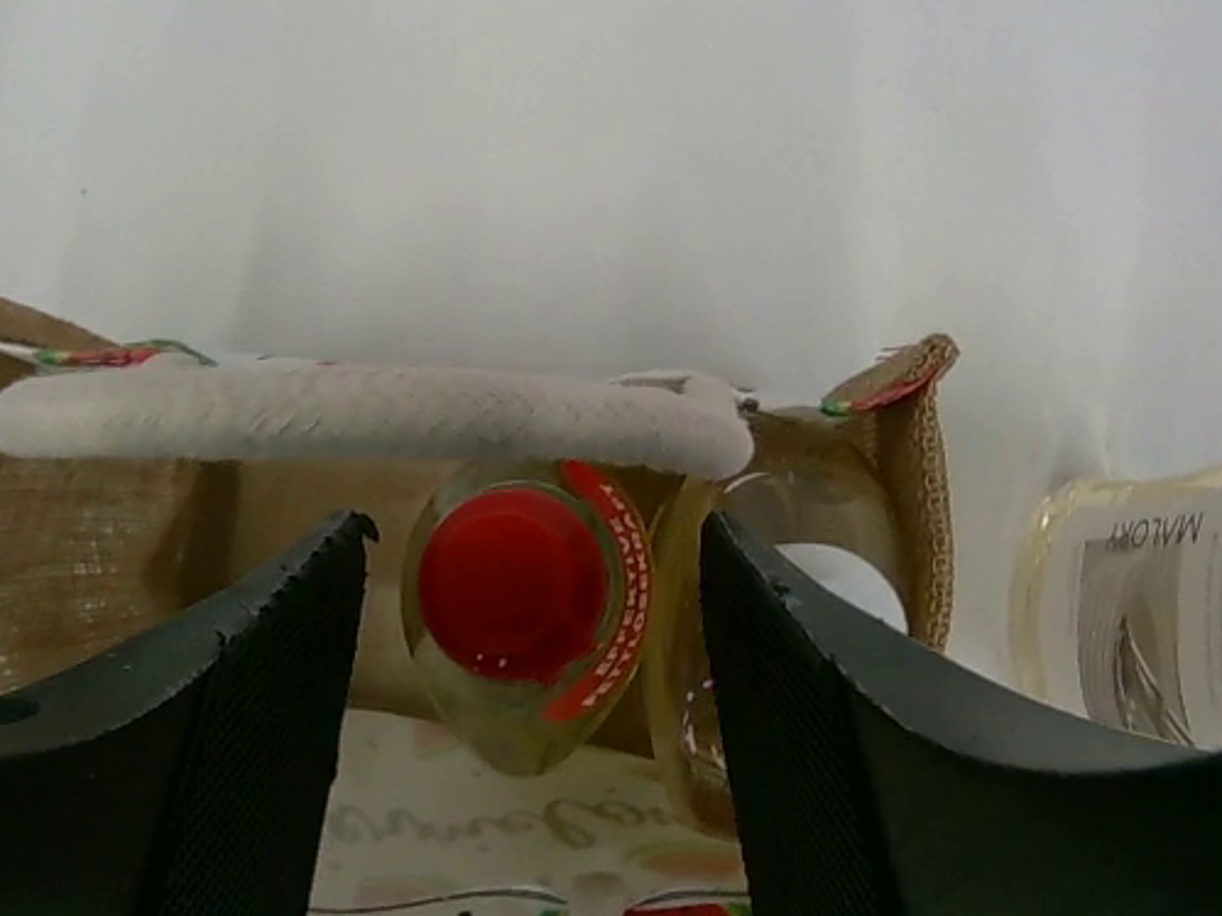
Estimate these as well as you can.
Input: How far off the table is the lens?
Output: It's 345mm up.
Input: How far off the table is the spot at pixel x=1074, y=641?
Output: Its height is 42mm.
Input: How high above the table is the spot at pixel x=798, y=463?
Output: Its height is 148mm.
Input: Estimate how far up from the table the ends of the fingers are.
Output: The tips are 195mm up.
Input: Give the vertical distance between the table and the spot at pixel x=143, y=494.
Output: It's 60mm up.
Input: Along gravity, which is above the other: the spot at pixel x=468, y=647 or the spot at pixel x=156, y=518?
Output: It's the spot at pixel x=468, y=647.
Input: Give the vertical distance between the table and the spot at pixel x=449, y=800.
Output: Its height is 67mm.
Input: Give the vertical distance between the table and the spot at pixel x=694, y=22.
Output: Its height is 0mm.
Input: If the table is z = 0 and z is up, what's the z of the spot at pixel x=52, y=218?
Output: Its height is 0mm.
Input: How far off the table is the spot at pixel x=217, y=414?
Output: It's 254mm up.
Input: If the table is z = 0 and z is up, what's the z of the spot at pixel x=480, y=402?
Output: Its height is 249mm.
